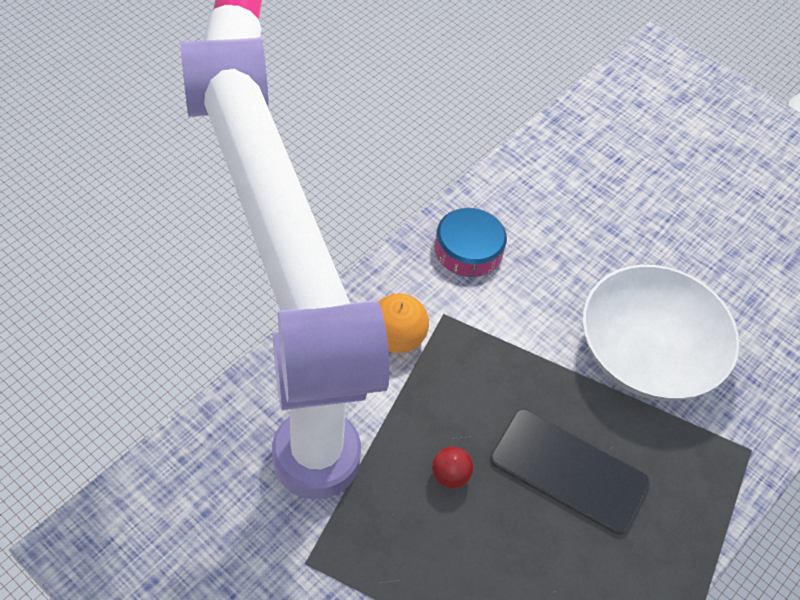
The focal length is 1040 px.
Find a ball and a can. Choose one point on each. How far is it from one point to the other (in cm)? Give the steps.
Ball: at (452, 467), depth ≈ 105.6 cm
Can: at (470, 242), depth ≈ 122.9 cm
Gap in the image plane ≈ 24.1 cm
Depth gap = 122.9 - 105.6 = 17.3 cm
Straight-line distance = √(gap in the image plane² + depth gap²) = √(24.1² + 17.3²) = 29.7 cm
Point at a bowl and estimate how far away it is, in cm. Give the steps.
Position in the image: (660, 332)
Opposite edges: (585, 333), (737, 333)
Size in the image = 737 - 585 = 152 px
Physical size ≈ 16.9 cm
Distance from the camera = focal length × physical size / size in the image = 1040 × 16.9 / 152 = 115.6 cm
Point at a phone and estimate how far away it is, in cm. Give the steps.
Position in the image: (570, 471)
Opposite edges: (503, 435), (638, 507)
Size in the image = √((638 - 503)² + (507 - 435)²) = 153 px
Physical size ≈ 15.9 cm
Distance from the camera = focal length × physical size / size in the image = 1040 × 15.9 / 153 = 108.1 cm
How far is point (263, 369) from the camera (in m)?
1.151
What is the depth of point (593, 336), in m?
1.182
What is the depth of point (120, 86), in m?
2.254
